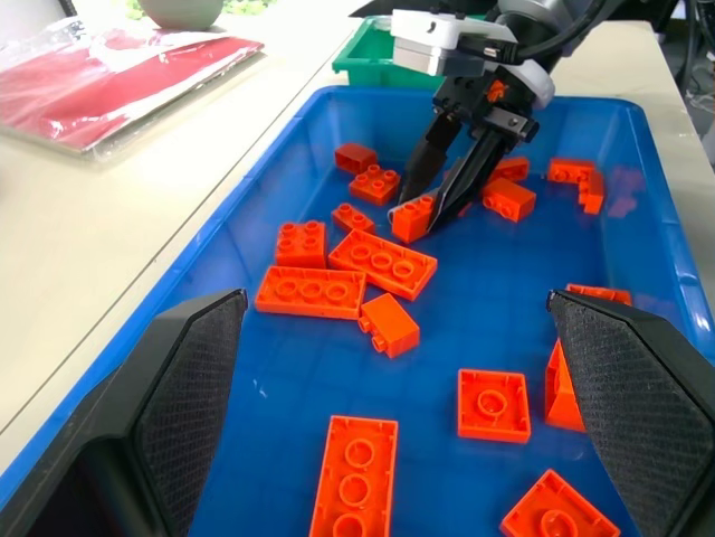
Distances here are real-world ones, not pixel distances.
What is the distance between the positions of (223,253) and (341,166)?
155 millimetres

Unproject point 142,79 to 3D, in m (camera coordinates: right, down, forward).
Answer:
(-0.239, -0.218, 0.484)

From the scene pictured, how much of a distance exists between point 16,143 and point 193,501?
53.5 centimetres

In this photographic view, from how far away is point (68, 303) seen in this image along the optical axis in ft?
0.93

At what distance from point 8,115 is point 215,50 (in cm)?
23.4

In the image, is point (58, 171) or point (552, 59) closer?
point (552, 59)

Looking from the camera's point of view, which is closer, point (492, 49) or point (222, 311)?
point (222, 311)

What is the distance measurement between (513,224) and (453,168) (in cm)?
5.5

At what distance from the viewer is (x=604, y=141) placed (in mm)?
302

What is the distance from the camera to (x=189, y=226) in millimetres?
327

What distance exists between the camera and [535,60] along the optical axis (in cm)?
24.5

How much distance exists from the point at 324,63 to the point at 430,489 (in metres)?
0.52

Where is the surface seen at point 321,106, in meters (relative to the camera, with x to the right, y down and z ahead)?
(-0.027, -0.127, 0.333)

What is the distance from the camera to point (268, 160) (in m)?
0.27

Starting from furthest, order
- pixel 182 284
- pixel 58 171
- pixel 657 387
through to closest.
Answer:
pixel 58 171 → pixel 182 284 → pixel 657 387

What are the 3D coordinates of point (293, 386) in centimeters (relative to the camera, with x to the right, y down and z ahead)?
(-3.2, 5.6, 22.0)

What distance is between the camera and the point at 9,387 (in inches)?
9.50

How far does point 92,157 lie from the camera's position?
0.42m

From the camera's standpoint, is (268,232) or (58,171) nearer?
(268,232)

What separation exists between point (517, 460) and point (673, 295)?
0.09 metres

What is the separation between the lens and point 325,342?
23.6 cm

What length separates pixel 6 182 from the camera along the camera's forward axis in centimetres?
40.3

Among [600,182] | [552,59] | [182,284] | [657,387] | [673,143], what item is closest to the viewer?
[657,387]
